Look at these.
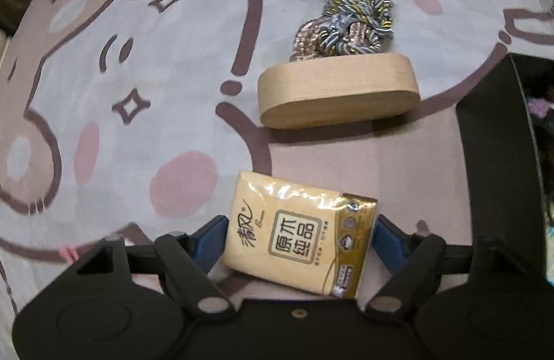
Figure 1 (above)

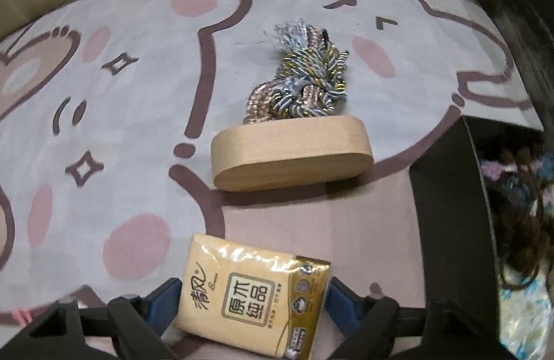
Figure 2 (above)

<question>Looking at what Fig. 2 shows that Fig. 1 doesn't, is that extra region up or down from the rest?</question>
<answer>up</answer>
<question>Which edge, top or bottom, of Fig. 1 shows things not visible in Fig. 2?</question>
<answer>bottom</answer>
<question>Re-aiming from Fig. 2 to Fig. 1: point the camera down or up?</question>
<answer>down</answer>
